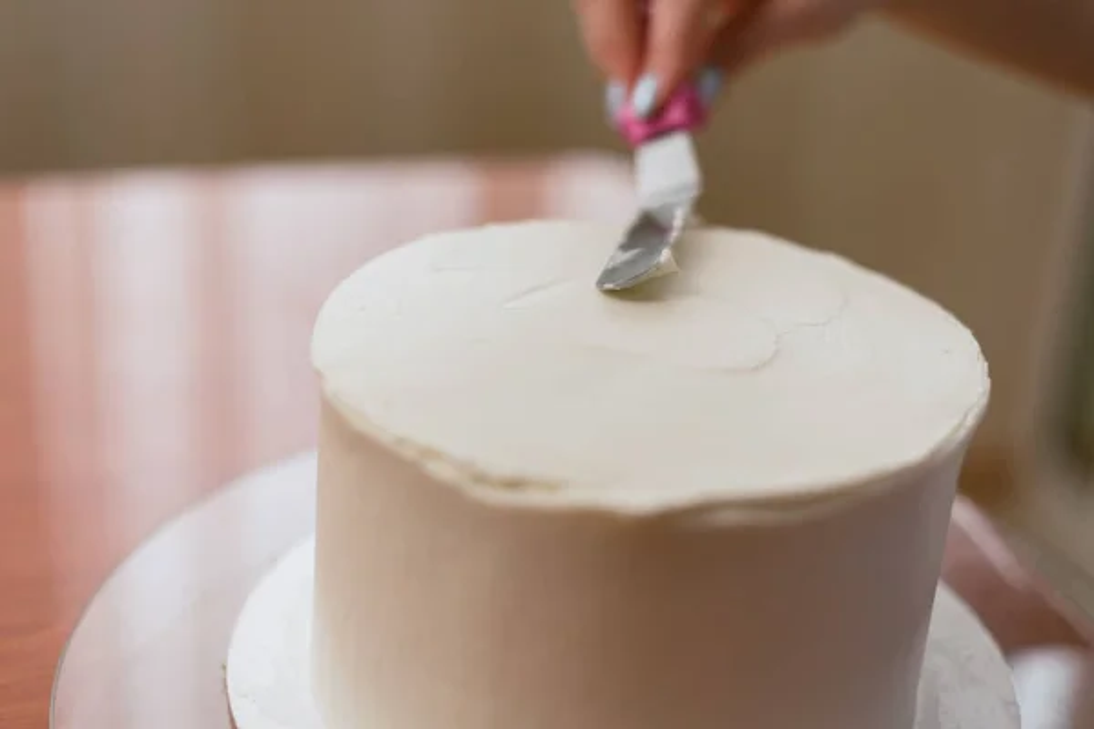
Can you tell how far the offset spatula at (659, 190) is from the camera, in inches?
Approximately 21.8 inches.
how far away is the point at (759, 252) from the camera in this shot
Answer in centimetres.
Approximately 54.1 centimetres.
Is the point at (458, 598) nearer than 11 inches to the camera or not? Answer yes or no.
No.
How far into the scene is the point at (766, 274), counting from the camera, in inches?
Approximately 20.8 inches.
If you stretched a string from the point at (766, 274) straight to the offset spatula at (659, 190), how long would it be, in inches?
Approximately 1.7 inches.
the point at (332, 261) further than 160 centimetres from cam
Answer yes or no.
No.
